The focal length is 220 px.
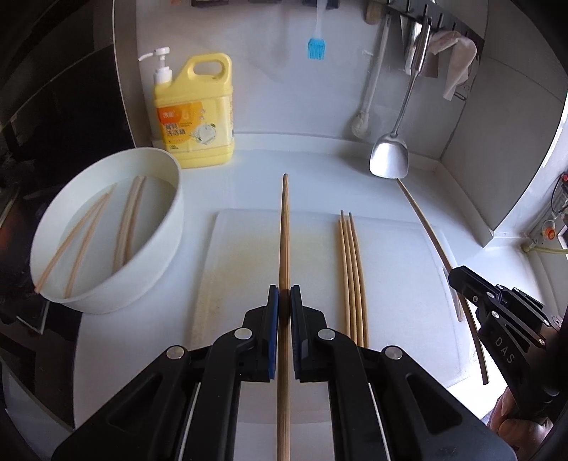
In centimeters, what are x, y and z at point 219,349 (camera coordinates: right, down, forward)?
(-2.3, 4.0, 6.8)

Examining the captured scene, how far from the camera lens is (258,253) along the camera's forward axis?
10.65 inches

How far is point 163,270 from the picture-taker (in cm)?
23.7

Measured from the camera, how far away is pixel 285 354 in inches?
4.05

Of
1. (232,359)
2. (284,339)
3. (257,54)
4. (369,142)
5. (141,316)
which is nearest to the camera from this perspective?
(232,359)

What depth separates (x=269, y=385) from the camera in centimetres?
17.6

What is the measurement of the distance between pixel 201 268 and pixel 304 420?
21.3cm

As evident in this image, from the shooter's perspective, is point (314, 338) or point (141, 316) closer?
point (314, 338)

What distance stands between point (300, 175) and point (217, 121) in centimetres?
18.3

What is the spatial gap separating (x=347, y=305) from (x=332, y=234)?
10.6 cm

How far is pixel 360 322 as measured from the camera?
0.217m

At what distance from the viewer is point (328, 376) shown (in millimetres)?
64

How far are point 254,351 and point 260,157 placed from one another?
1.343ft

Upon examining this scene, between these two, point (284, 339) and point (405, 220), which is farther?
point (405, 220)

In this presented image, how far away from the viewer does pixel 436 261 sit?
0.939ft

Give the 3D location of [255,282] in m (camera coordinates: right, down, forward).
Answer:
(-0.033, 0.052, 0.246)

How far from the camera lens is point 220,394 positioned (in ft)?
0.157

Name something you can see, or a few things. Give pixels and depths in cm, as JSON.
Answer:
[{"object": "yellow detergent bottle", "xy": [195, 117], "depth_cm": 30.3}, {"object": "white bowl", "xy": [156, 269], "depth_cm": 21.7}, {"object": "wooden chopstick", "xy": [284, 233], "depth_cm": 16.1}, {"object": "steel spatula", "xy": [388, 160], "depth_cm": 38.9}, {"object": "white brush", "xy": [362, 124], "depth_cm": 39.5}, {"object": "white cutting board", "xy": [245, 262], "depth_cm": 26.1}]
